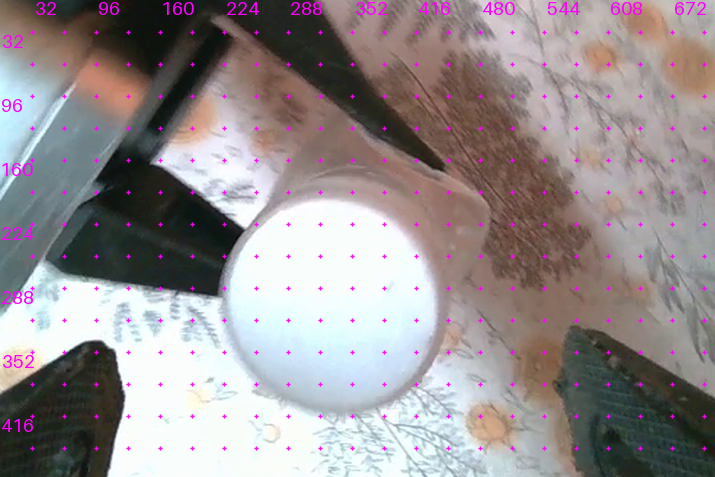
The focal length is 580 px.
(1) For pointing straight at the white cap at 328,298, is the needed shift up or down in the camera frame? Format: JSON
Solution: {"estimate": "up"}
